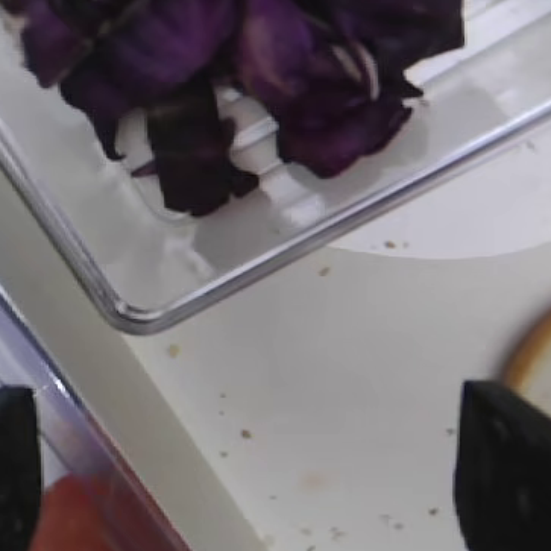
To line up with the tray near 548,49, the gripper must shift right.
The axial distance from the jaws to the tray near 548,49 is 7.6cm.
